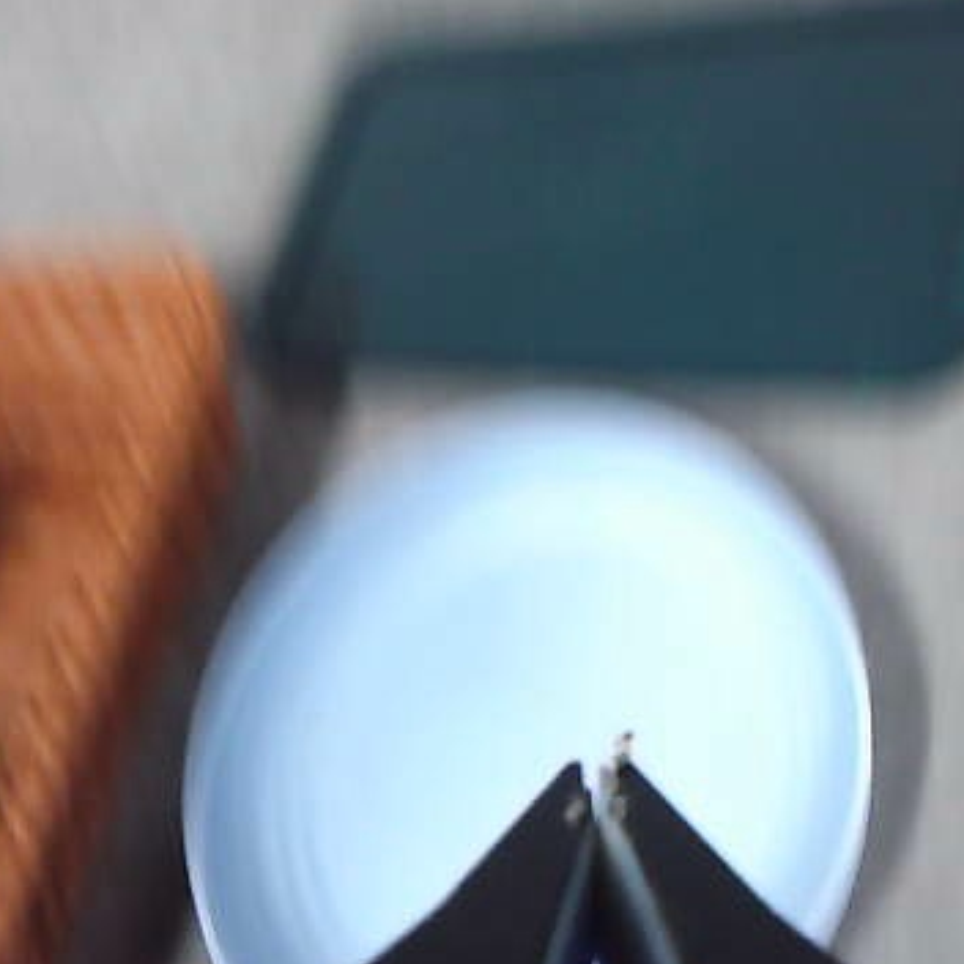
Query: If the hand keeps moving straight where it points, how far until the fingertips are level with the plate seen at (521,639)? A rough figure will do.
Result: 240 millimetres
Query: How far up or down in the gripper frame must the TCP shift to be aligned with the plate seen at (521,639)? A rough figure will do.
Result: down: 90 millimetres
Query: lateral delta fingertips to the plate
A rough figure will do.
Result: left: 24 millimetres
